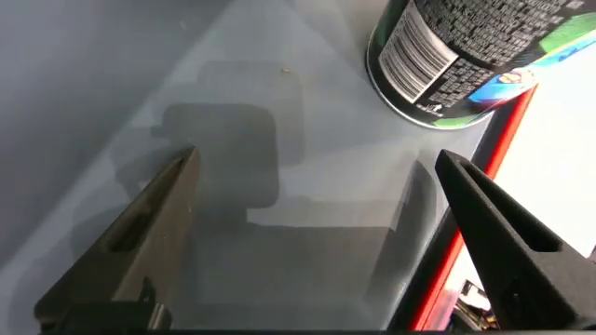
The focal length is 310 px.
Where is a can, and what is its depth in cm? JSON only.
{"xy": [460, 52], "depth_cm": 9.7}
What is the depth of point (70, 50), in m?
0.137
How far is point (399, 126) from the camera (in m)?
0.137
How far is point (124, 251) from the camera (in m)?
0.083
